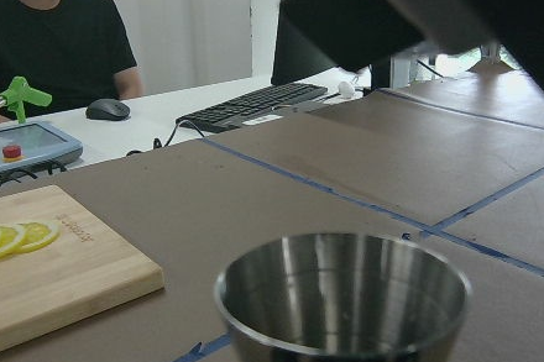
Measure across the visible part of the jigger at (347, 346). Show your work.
Physical size: about 4.8 cm
Endpoints: (234, 346), (450, 346)
Size in the image = 450 - 234 = 216 px
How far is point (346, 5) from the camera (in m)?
0.10
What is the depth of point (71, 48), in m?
1.64
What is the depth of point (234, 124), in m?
1.19
